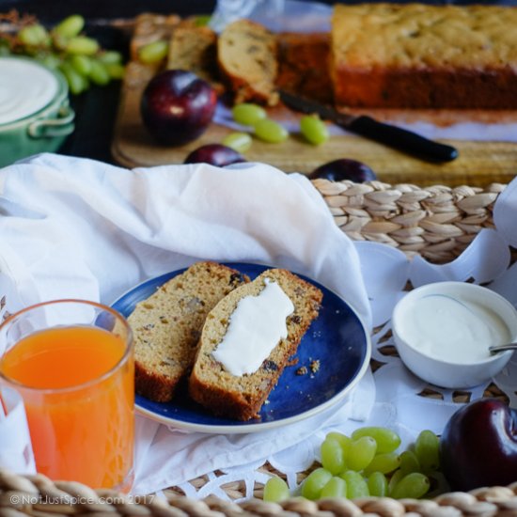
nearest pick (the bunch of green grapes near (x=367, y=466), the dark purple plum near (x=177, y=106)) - The bunch of green grapes.
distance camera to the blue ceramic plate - 846 mm.
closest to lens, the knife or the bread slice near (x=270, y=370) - The bread slice.
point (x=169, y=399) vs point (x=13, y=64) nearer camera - Point (x=169, y=399).
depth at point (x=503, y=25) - 1305 mm.
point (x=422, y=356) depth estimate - 851 mm.
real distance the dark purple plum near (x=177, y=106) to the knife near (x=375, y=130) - 199 mm.
